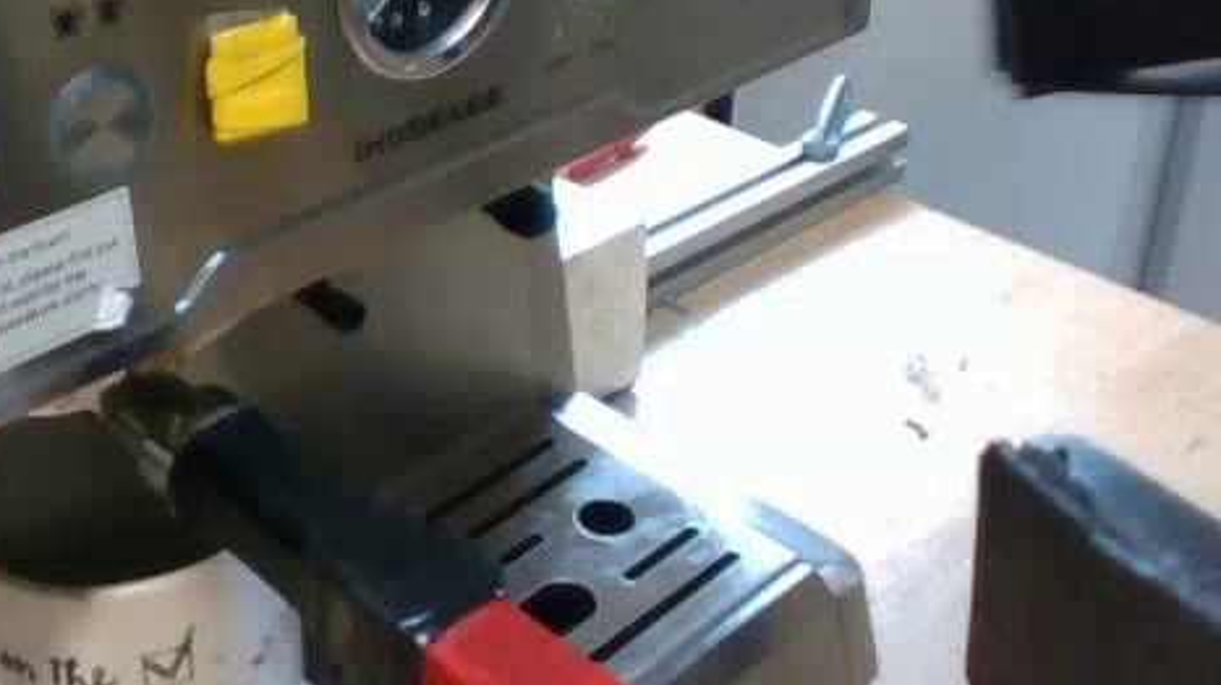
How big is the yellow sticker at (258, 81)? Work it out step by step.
True size ≈ 2.0 cm
Endpoints: (249, 21), (266, 132)
Apparent size = √((266 - 249)² + (132 - 21)²) = 112 px
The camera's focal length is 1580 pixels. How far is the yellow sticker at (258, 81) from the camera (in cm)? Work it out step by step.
Depth = focal length × true size / apparent size = 1580 × 2.0 / 112 = 28.2 cm
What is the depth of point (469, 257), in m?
0.491
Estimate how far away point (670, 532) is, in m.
0.492
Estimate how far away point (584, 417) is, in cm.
54.7
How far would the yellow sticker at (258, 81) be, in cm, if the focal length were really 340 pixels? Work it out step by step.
Depth = focal length × true size / apparent size = 340 × 2.0 / 112 = 6.1 cm
